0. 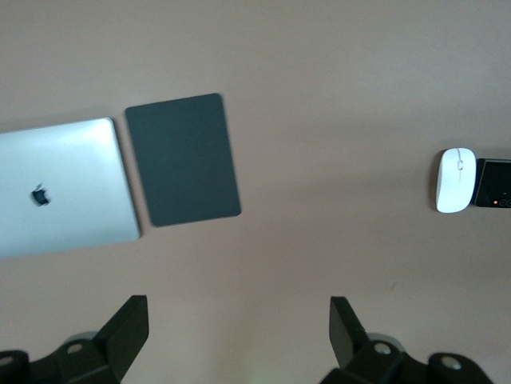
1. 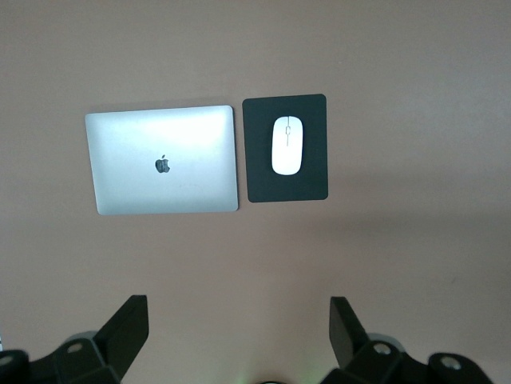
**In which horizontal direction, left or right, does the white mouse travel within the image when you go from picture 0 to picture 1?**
left

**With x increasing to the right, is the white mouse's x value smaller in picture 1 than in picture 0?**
yes

